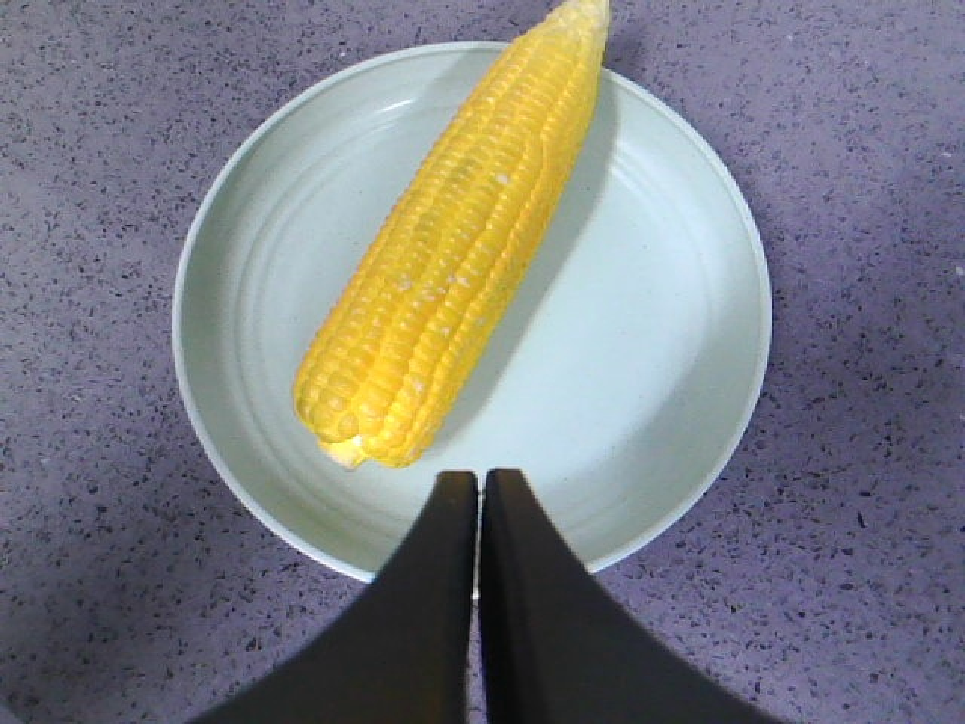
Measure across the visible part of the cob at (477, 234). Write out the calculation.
Actual size ≈ 4.5 cm
Opposite edges: (404, 191), (528, 264)
Apparent size = √((528 − 404)² + (264 − 191)²) = 144 px
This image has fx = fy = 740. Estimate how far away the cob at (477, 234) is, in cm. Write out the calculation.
Distance = focal length × actual size ÷ apparent size = 740 × 4.5 ÷ 144 = 23.1 cm
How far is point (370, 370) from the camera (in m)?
0.213
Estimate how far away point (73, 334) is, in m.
0.274
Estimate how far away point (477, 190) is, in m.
0.225
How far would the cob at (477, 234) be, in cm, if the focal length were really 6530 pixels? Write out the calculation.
Distance = focal length × actual size ÷ apparent size = 6530 × 4.5 ÷ 144 = 204.1 cm
